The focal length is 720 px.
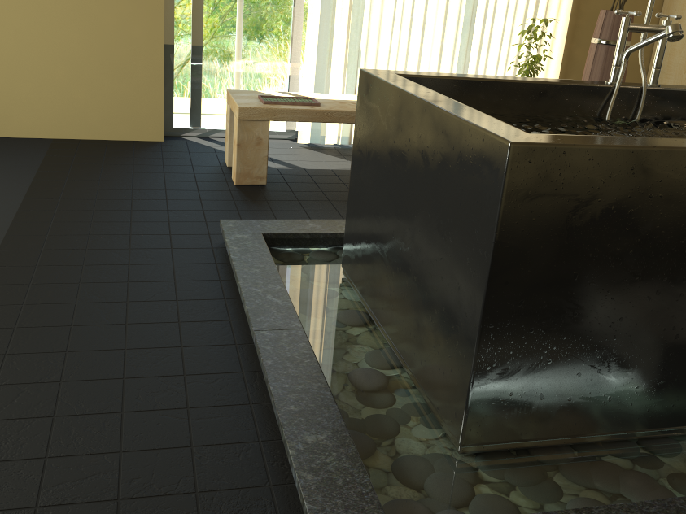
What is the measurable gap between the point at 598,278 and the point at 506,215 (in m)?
0.28

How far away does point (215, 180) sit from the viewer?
12.0 ft

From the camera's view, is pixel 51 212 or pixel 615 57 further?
pixel 51 212

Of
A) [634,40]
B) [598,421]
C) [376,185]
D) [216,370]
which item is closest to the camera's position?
[598,421]

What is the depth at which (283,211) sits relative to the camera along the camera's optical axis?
330cm

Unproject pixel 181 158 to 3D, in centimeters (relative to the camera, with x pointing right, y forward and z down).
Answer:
(-90, 401, -55)

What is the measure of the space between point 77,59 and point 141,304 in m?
2.37

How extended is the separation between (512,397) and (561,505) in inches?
9.5

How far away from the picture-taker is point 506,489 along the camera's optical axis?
62.5 inches

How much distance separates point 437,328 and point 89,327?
3.40 feet

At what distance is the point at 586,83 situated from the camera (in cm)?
249

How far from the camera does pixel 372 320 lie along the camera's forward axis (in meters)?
2.30

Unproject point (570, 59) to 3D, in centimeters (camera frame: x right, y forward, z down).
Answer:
(153, 485, -133)

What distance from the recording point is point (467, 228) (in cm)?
159

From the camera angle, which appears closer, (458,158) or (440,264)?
(458,158)

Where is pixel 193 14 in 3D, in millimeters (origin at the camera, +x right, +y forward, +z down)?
(-905, 4296, -1468)

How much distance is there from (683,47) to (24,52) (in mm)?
4073

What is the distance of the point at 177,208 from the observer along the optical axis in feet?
10.5

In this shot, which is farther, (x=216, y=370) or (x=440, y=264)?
(x=216, y=370)

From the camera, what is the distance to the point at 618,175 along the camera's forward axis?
1491mm

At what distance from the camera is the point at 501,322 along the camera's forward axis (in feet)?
5.10

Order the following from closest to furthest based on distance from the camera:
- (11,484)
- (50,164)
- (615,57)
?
(11,484) < (615,57) < (50,164)

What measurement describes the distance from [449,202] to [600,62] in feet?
9.37
